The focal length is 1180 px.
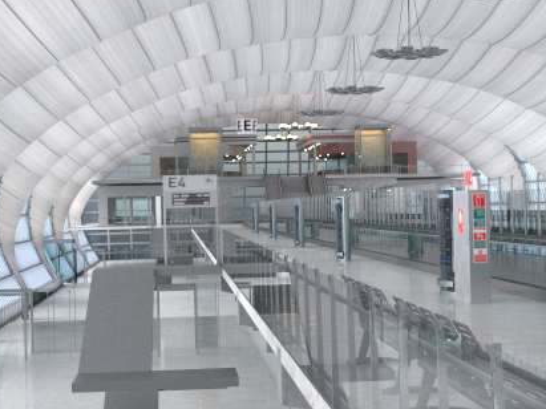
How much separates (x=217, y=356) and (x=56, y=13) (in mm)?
16729

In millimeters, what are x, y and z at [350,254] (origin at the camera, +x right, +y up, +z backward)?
(2237, -1443, -34084)

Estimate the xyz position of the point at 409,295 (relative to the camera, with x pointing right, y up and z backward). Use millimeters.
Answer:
(2417, -1606, -20736)

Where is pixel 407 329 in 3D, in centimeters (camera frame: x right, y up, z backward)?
(71, -66, -617)

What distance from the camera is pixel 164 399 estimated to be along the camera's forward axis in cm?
4118

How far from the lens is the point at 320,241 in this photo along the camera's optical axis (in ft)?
158

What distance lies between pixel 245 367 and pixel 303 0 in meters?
23.7

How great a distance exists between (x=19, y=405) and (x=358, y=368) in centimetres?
3446

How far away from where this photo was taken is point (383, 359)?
6.93 meters

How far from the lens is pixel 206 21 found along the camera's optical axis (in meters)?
64.4

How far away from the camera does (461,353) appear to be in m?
4.98

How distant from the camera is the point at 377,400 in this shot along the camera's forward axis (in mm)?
7147

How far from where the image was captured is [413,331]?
19.7 feet

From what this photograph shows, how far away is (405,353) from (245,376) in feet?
133

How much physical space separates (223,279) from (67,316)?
20.7 metres

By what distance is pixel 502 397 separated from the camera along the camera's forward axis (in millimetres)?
4356

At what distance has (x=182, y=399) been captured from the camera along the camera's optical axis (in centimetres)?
4108
